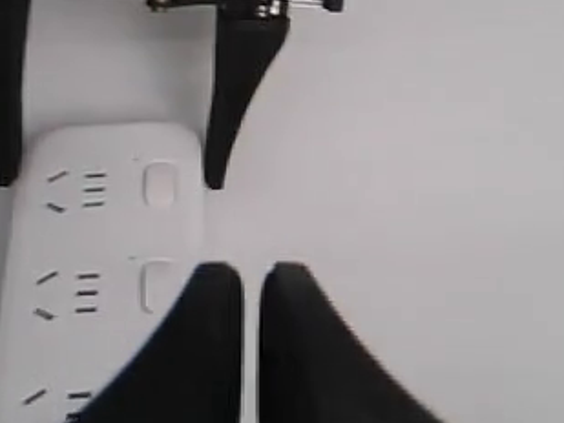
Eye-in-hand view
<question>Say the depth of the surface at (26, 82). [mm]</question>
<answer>395 mm</answer>
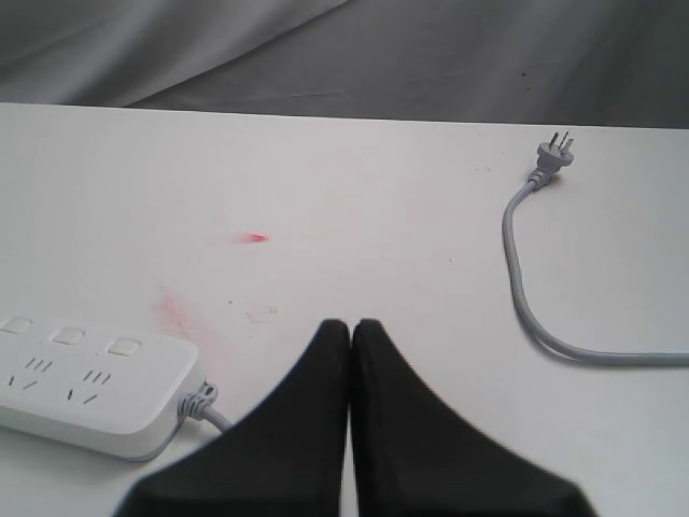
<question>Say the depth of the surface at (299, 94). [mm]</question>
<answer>1273 mm</answer>
